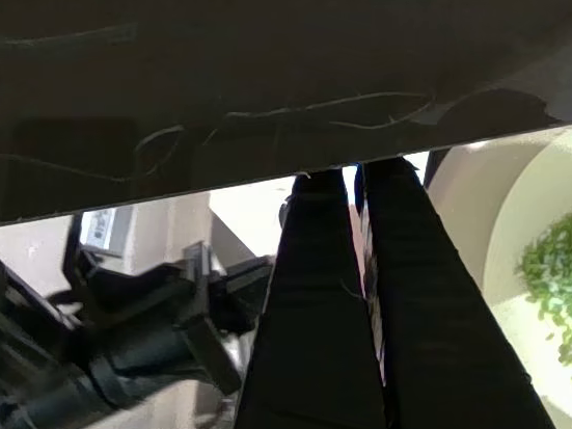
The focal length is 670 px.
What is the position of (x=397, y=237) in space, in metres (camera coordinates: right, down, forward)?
(0.016, 0.003, 0.102)

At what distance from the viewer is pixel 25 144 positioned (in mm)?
99

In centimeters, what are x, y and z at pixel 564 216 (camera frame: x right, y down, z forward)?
(16.8, 0.1, 40.7)

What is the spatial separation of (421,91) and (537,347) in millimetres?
364

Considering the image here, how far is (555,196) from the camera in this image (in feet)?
1.297

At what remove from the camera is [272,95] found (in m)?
0.105

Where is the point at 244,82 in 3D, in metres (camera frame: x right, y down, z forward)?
(-0.007, -0.020, 0.104)

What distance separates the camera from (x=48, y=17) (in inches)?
3.85

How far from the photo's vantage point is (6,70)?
0.097m

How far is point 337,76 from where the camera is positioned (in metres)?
0.106

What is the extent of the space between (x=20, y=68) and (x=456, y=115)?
0.066 m

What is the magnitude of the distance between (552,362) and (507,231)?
0.087 m

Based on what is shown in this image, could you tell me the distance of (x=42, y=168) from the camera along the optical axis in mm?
100

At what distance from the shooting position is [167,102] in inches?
4.04

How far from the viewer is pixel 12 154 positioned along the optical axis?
0.324 ft

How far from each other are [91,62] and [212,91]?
18mm

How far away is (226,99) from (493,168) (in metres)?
0.304
